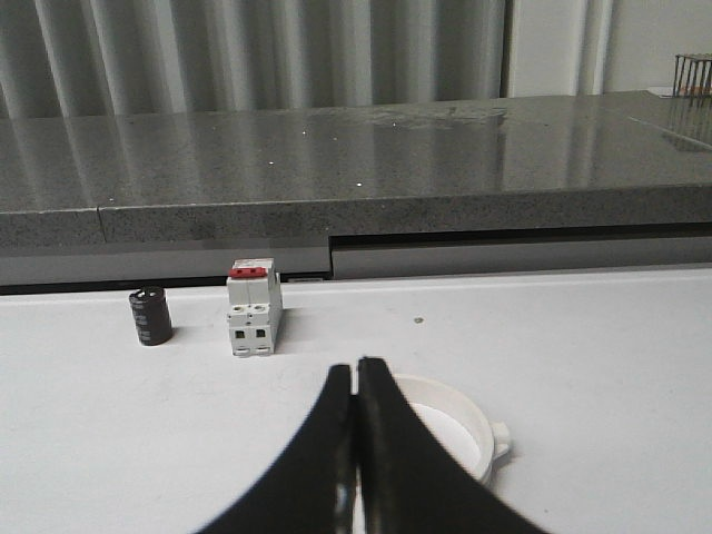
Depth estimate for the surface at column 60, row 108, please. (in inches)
44.6
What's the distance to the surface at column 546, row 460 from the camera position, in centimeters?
35.5
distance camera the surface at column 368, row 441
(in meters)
0.087
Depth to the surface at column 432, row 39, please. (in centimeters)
103.1
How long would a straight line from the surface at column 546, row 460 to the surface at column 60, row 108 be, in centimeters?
114.5
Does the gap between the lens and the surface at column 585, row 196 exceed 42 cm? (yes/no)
Yes.
